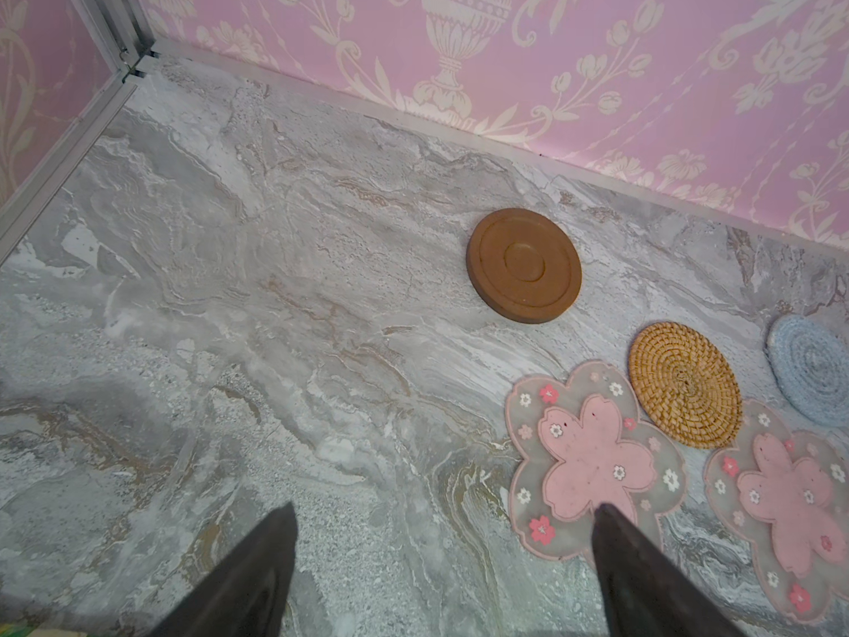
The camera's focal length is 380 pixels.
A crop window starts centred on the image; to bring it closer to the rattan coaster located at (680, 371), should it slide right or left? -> right
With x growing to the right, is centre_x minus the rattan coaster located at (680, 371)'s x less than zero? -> yes
